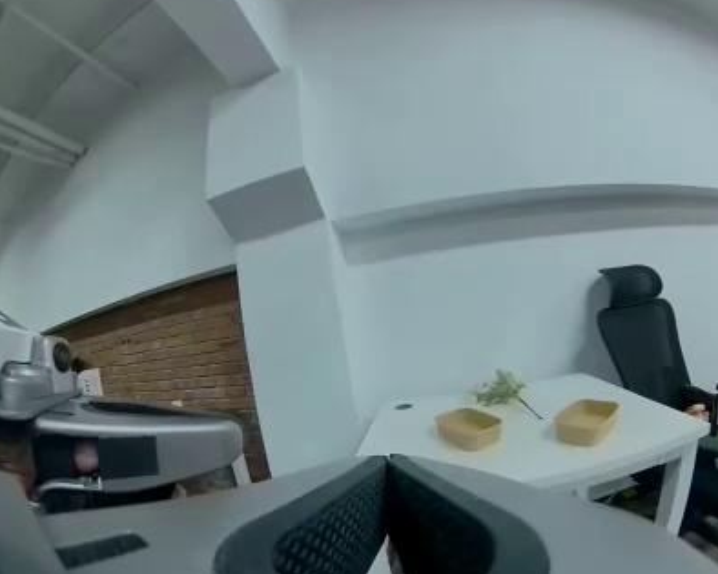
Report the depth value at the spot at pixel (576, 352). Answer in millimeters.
921 mm

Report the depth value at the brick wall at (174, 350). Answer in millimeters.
1398 mm

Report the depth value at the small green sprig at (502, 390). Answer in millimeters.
769 mm

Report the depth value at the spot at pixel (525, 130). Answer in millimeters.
923 mm

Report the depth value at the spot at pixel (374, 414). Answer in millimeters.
1065 mm

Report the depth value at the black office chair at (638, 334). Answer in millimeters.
743 mm

